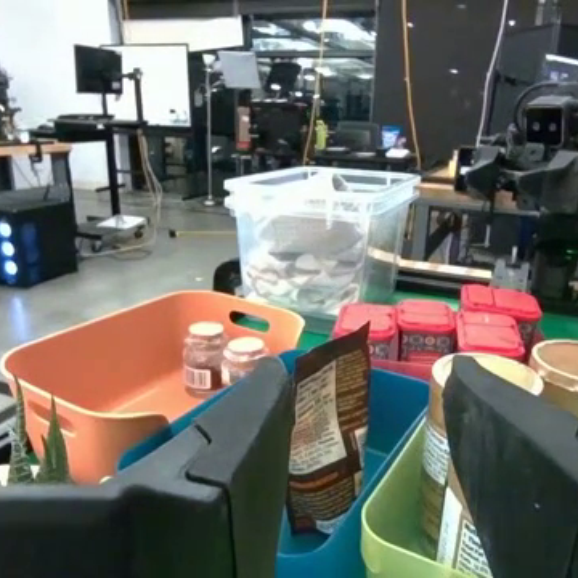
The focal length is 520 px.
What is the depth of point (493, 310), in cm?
43.4
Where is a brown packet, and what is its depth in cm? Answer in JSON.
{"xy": [333, 368], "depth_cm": 26.0}
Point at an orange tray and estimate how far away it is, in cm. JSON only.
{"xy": [105, 363], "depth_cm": 44.8}
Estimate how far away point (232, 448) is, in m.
0.067
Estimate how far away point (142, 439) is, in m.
0.297
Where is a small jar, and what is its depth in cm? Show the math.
Position in the image: (246, 350)
Endpoints: (221, 376), (259, 338)
Span in the image = sqrt((259 - 221)^2 + (376 - 338)^2) = 54 px
Actual span: about 4.4 cm
Distance from the camera = focal length * actual span / span in the image = 520 * 4.4 / 54 = 42.4 cm
